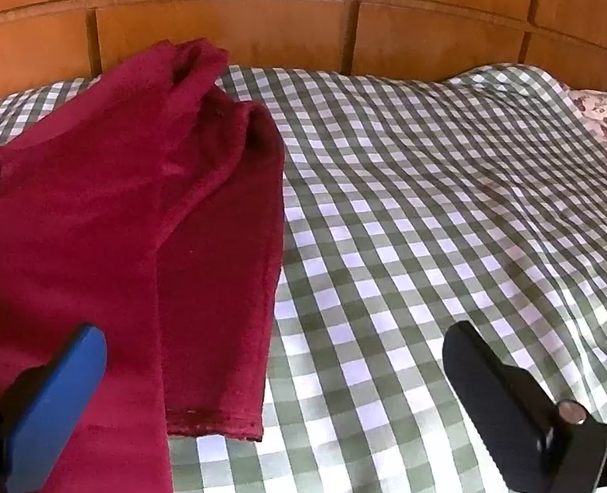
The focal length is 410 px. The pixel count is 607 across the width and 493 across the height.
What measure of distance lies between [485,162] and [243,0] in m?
0.421

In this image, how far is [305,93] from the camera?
1.688 feet

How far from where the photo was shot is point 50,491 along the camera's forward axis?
0.461 ft

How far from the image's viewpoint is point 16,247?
23.8 cm

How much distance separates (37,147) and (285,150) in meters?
0.269

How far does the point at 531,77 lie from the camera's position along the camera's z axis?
0.630m

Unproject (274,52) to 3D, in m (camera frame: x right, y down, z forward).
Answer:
(-0.043, -0.311, 0.609)

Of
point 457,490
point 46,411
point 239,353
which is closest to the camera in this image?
point 46,411

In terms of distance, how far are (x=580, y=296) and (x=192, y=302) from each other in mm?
326

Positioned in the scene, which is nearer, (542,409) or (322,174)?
(542,409)

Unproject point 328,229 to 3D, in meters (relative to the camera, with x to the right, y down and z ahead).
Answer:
(0.020, -0.014, 0.332)

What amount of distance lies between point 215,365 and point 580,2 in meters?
1.012

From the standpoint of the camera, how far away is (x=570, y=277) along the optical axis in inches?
12.83

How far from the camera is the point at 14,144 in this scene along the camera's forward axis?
1.193 feet

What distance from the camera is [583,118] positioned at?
1.958 ft

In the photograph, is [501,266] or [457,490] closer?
[457,490]

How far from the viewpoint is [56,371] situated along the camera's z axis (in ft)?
0.263

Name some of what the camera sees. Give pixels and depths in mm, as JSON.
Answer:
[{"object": "dark red garment", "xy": [114, 233], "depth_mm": 273}, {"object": "green-and-white checked bedspread", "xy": [439, 233], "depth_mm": 345}]
